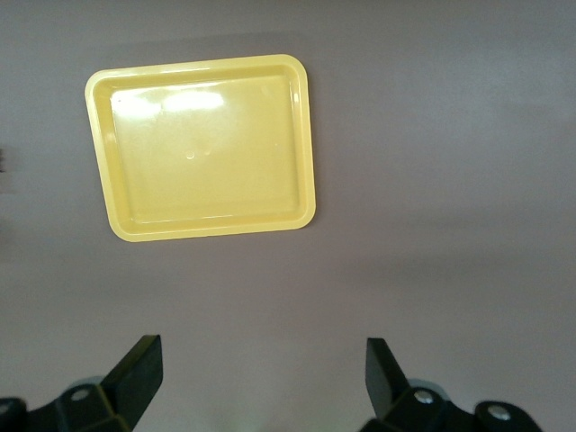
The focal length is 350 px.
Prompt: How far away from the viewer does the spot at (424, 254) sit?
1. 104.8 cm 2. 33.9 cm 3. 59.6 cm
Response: 3. 59.6 cm

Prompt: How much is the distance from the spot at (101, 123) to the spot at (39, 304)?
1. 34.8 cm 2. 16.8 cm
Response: 1. 34.8 cm

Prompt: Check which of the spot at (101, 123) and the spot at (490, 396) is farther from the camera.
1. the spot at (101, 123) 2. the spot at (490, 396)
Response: 2. the spot at (490, 396)

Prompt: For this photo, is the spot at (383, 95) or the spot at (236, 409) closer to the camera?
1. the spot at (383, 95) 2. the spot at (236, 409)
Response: 1. the spot at (383, 95)

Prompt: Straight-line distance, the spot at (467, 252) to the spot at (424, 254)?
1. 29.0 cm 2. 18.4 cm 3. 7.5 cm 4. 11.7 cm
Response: 3. 7.5 cm

